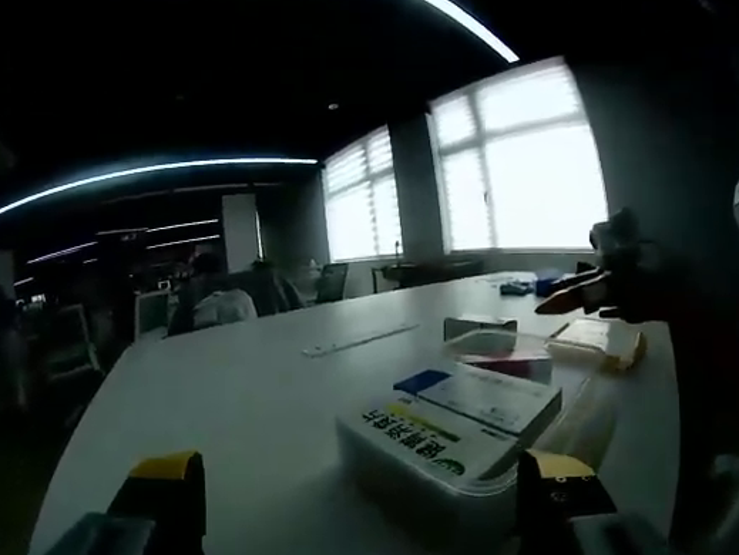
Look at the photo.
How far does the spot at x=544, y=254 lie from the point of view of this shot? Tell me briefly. About 2.34 meters from the camera.
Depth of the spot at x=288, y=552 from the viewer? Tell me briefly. Roughly 0.13 meters from the viewpoint.
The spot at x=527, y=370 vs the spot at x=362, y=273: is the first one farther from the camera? No
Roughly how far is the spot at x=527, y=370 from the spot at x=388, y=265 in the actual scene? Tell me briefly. ~3.78 meters
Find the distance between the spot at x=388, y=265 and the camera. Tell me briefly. It's about 4.13 meters away.
